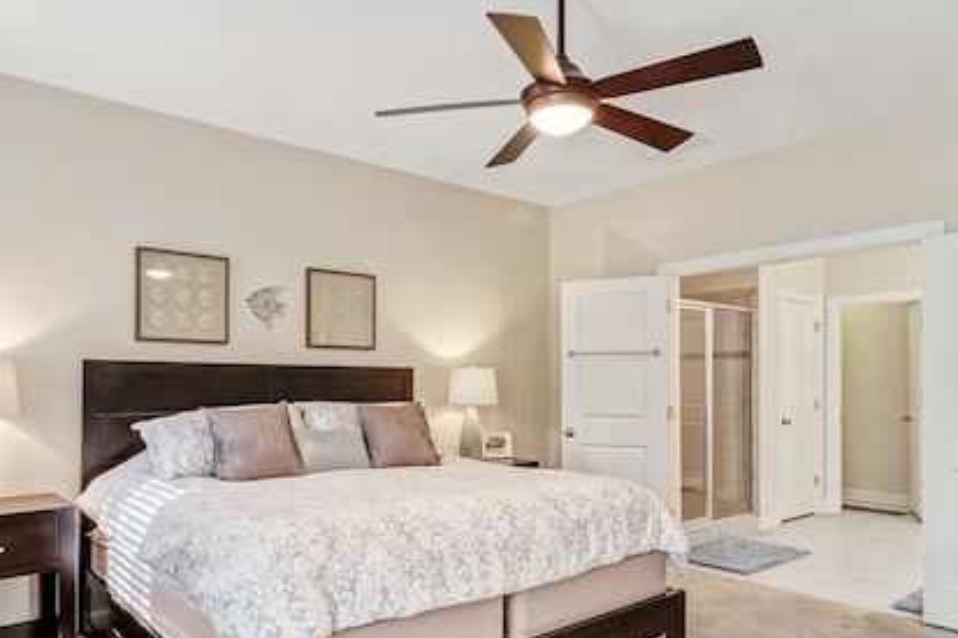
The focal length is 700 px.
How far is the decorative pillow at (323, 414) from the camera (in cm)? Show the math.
Endpoints: (290, 416), (358, 416)
True size: about 37.4 cm
Apparent size = 358 - 290 = 68 px
Distance from the camera = focal length * true size / apparent size = 700 * 37.4 / 68 = 385.0 cm
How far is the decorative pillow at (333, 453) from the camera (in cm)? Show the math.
Endpoints: (299, 452), (365, 446)
True size: about 33.8 cm
Apparent size = sqrt((365 - 299)^2 + (452 - 446)^2) = 66 px
Distance from the camera = focal length * true size / apparent size = 700 * 33.8 / 66 = 358.5 cm
